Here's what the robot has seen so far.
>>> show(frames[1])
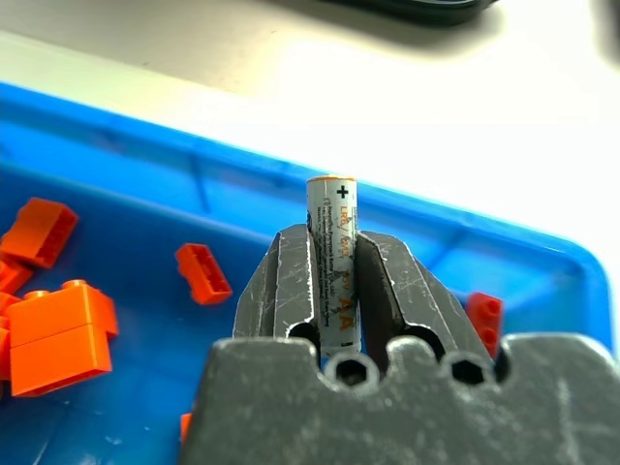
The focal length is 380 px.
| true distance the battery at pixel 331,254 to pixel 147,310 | 127 mm. |
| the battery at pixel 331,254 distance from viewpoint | 92 mm. |
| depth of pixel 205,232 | 202 mm. |
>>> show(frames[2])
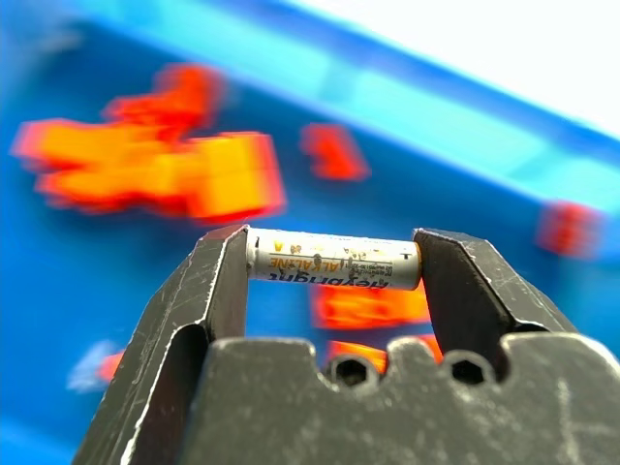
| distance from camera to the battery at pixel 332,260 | 106 mm. |
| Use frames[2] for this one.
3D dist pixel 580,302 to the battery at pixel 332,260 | 164 mm. |
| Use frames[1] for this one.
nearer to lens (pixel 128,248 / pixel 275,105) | Pixel 128,248. |
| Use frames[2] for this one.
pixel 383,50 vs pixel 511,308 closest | Pixel 511,308. |
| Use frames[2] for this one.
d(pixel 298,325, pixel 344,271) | 83 mm. |
